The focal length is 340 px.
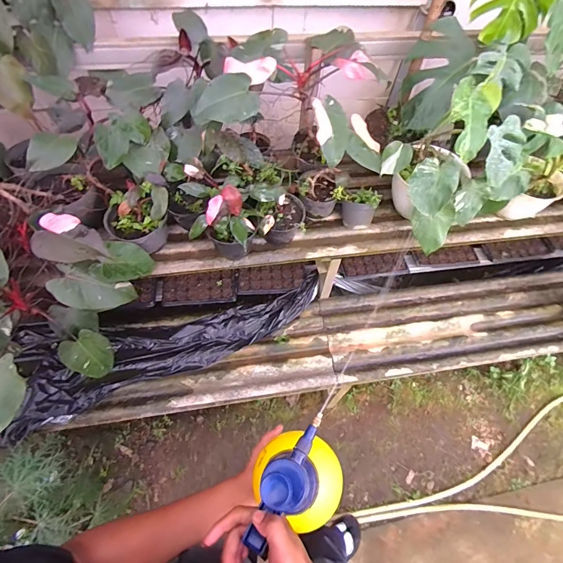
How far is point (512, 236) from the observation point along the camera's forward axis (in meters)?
1.216

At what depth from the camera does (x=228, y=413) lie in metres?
1.536

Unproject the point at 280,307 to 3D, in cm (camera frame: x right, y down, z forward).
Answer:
(-0.3, 9.8, 131.3)

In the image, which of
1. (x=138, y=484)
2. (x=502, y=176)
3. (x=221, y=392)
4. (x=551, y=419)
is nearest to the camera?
(x=502, y=176)

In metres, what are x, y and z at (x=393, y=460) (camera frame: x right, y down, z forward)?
(0.485, 0.774, 1.484)

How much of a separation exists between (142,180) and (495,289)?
4.608 feet

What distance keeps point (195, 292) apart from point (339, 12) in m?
1.238

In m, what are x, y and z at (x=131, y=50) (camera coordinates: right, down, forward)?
(-0.442, -0.678, 1.008)

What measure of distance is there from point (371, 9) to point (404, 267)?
1.040 meters

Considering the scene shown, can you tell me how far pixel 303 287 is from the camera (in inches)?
52.71

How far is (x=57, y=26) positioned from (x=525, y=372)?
2275mm

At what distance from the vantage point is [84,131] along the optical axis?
923 millimetres

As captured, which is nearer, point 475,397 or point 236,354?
point 236,354

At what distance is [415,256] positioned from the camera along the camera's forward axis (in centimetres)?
144.4

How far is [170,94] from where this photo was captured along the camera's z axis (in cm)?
99.6

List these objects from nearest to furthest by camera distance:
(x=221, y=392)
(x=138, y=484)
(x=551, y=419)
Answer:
(x=221, y=392) → (x=138, y=484) → (x=551, y=419)

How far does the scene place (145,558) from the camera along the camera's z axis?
458 millimetres

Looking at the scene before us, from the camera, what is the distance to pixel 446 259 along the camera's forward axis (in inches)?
57.20

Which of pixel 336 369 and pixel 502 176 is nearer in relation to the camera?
pixel 502 176

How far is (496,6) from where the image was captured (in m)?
0.991

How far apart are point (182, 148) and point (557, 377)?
2.028 meters

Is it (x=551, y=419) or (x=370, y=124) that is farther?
(x=551, y=419)

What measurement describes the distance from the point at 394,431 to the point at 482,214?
987mm
